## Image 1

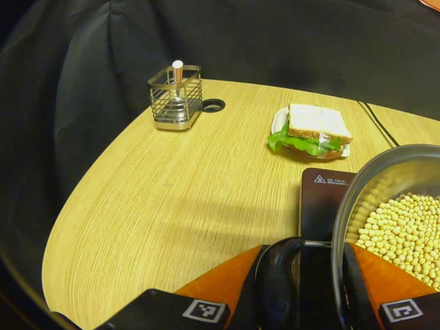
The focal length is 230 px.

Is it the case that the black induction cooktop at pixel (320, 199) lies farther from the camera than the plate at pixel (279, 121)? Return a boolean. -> false
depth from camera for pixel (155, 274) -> Looks like 223 millimetres.
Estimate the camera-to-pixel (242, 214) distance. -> Somewhere near 274 millimetres.
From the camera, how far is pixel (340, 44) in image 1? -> The depth is 411 millimetres.
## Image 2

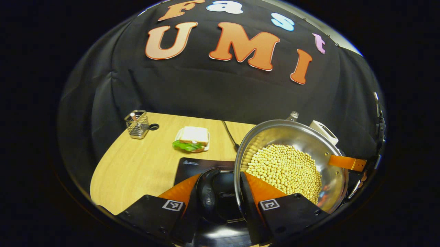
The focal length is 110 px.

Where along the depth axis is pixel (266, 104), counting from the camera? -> The camera is 653 millimetres from pixel (266, 104).
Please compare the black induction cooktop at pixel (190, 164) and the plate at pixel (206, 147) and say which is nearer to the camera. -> The black induction cooktop, I think.
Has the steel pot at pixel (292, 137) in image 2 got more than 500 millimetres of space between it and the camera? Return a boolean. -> false
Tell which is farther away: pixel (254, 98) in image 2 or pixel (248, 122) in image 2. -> Pixel (248, 122) in image 2 is further away.
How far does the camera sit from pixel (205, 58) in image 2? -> It's about 460 millimetres away.
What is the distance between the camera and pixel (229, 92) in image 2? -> About 596 millimetres from the camera.
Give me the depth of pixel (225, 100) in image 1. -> I'd estimate 493 millimetres.
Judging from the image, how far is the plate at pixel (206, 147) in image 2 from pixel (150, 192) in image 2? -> The distance is about 275 millimetres.
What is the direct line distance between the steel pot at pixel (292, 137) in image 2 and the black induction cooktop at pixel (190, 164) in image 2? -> My estimate is 290 millimetres.
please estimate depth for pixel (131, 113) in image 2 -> 332 millimetres.
